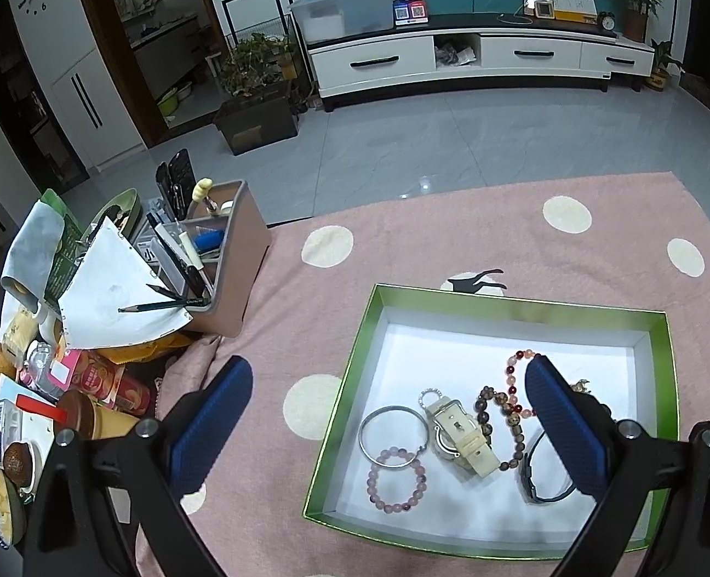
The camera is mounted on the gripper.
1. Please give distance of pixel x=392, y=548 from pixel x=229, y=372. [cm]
They're about 24 centimetres apart.
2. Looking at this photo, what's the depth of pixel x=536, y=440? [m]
It's about 0.24 metres away.
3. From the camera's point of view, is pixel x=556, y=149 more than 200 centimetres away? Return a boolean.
false
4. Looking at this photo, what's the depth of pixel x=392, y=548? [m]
Looks like 0.23 metres.
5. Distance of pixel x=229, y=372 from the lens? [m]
Roughly 0.10 metres from the viewpoint.
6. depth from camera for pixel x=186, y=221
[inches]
It's 15 inches away.
